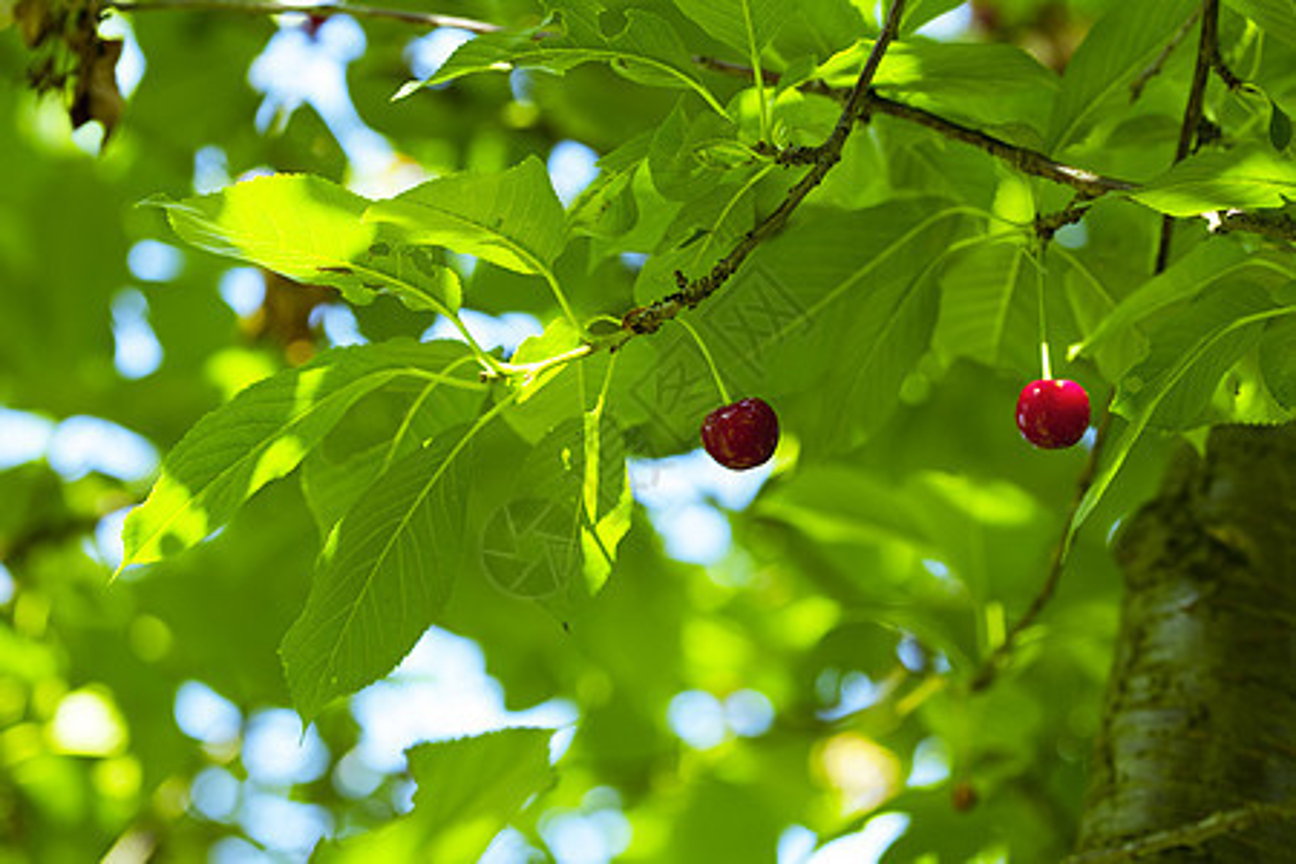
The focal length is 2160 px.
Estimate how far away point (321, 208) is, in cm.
53.9
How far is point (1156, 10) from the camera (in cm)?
61.4
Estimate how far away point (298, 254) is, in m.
0.547
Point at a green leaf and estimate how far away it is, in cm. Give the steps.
Location: (266, 442)
Endpoints: (122, 537), (459, 344)
Size in the image = √((459 - 122)² + (537 - 344)²) = 388 px
True size ≈ 10.0 cm
Depth = focal length × true size / size in the image = 2160 × 10.0 / 388 = 55.7 cm
